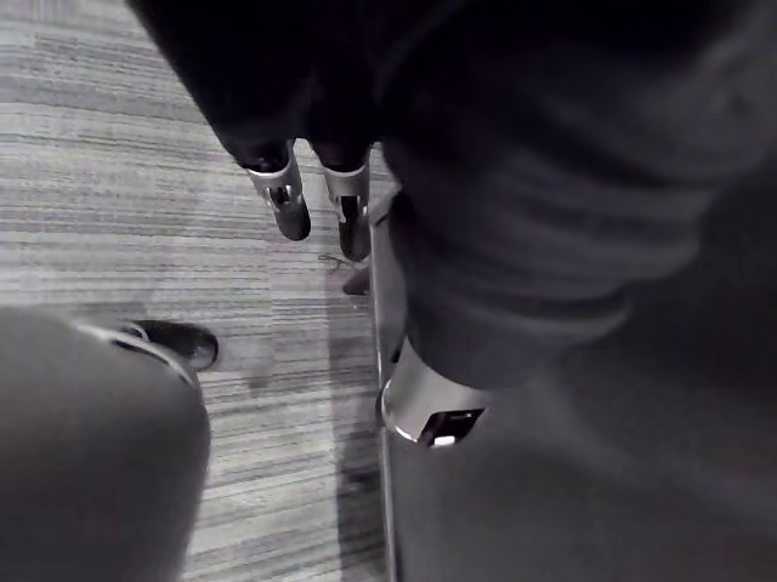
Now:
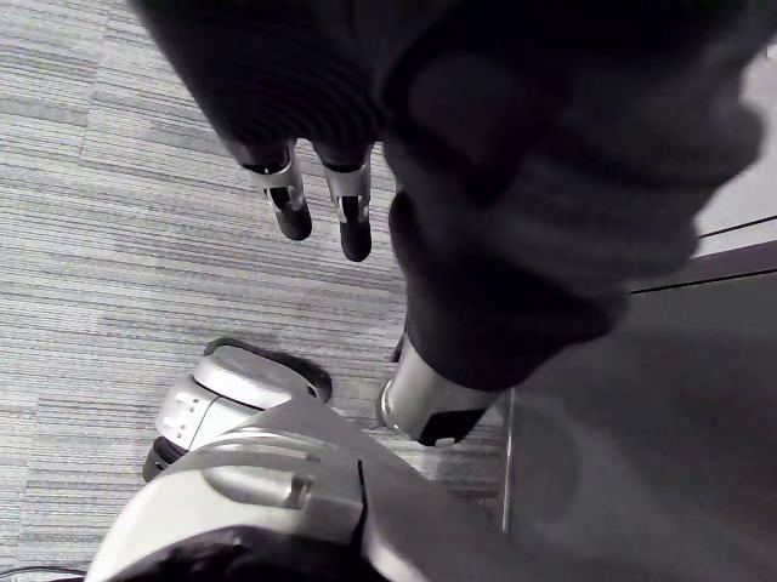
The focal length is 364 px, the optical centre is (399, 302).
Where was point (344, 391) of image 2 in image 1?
[233, 351]
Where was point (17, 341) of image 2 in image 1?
out of view
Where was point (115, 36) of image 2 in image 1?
out of view
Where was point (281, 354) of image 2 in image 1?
[148, 322]
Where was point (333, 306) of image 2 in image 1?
[204, 263]
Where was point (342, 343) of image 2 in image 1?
[223, 302]
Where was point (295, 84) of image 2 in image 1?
on the gripper
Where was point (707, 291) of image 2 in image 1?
hidden
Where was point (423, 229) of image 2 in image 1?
on the gripper
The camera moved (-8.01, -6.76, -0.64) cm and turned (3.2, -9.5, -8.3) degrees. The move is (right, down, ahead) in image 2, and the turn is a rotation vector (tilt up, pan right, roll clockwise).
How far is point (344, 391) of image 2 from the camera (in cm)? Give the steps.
In image 1: (233, 351)
Lens distortion: small
Without the rotation = (233, 351) rotated by (-3.2, 9.5, 8.3) degrees = (294, 349)
Shift in x = 294 − 344 = -50 px
Pixels from centre = 294 − 399 = -105 px
Depth = (focal length × move right − pixels from centre × move ahead) / shift = (364 × (-8.01) − (-105) × (-0.64)) / (-50) = (-2915.64 − 67.2) / (-50) = -2982.84 / (-50) = 59.7 cm
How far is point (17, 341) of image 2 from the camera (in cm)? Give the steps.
In image 1: out of view, so can't triangulate
Depth ≈ 47.1 cm
